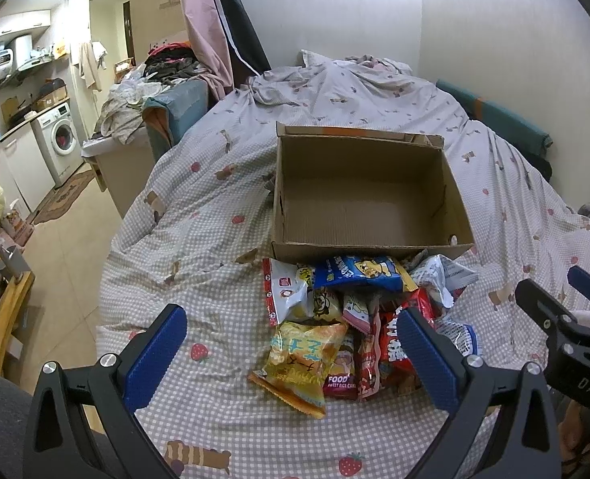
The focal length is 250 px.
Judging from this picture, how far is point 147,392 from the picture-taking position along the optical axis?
0.065 meters

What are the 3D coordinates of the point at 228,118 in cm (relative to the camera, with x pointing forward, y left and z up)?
(65.8, 19.6, 36.1)

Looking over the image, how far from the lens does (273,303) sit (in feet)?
0.879

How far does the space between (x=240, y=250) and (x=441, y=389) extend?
0.342 m

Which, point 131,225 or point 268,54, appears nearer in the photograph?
point 131,225

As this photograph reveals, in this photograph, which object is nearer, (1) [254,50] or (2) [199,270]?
(2) [199,270]

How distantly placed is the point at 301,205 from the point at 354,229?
98 mm

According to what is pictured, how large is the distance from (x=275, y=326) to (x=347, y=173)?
0.981 ft

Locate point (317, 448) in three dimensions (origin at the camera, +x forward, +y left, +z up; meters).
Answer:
(0.174, -0.023, -0.200)

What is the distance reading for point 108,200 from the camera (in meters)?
1.404

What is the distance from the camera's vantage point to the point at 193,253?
36.4 centimetres

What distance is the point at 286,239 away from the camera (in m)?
0.390

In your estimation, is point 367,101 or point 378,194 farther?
point 367,101

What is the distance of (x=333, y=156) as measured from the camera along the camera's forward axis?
1.281 feet

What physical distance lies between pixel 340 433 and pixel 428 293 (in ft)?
0.580

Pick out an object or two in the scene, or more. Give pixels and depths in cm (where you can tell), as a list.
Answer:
- bed (209, 228): 40.4 cm
- washer (60, 144)
- yellow bag (302, 361): 20.9 cm
- box (362, 196): 42.7 cm
- blue bag (364, 274): 25.5 cm

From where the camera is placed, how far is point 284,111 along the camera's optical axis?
854 millimetres

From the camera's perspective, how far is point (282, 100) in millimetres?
915
